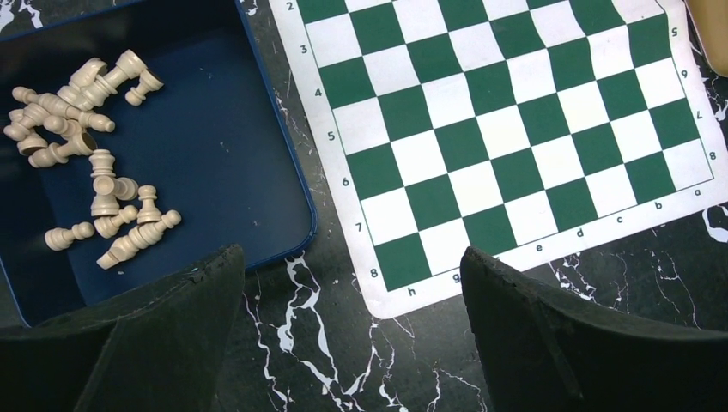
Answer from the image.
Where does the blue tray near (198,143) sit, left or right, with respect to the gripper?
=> Left.
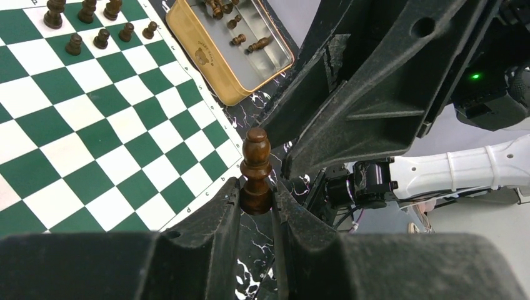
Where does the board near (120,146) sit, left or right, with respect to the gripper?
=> Left.
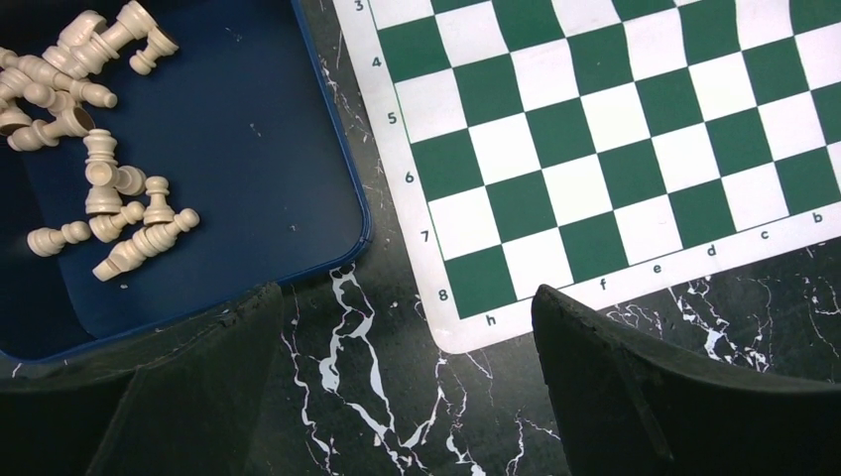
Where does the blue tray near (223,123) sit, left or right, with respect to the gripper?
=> Left.
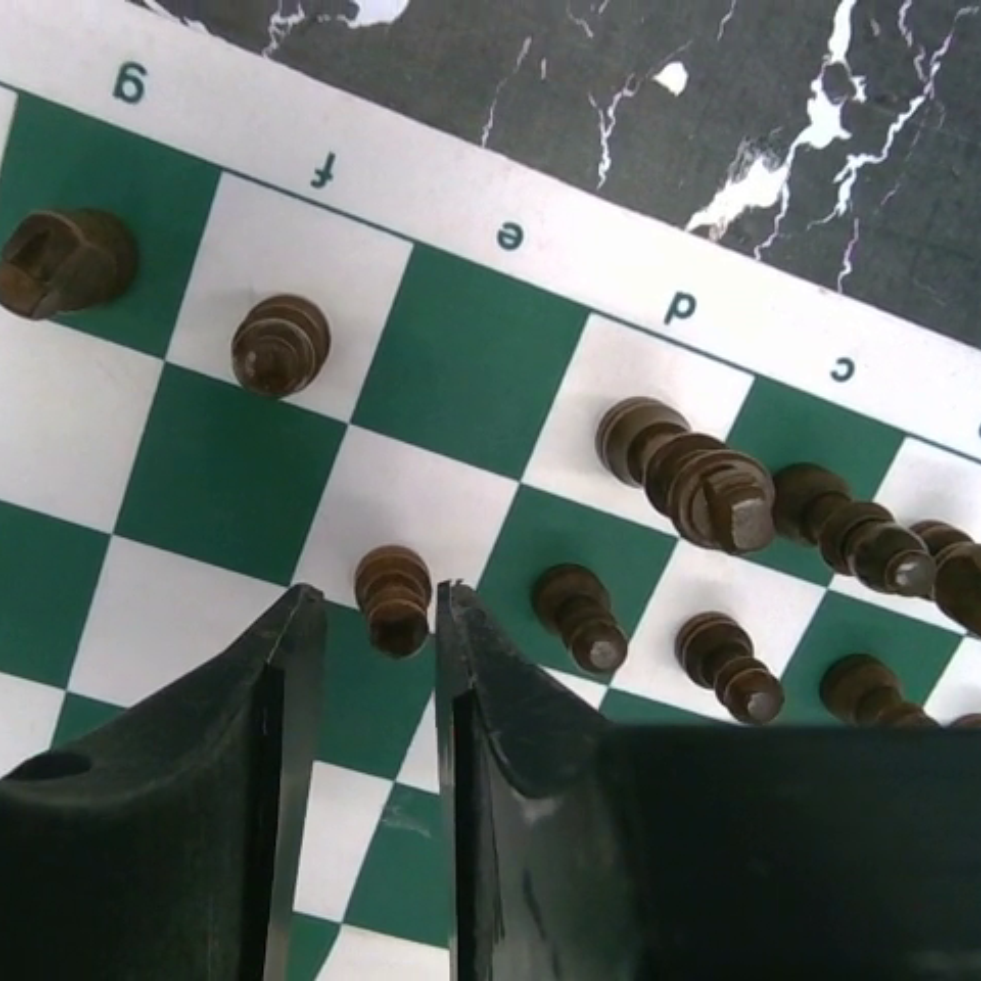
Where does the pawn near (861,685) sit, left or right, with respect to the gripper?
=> Right.
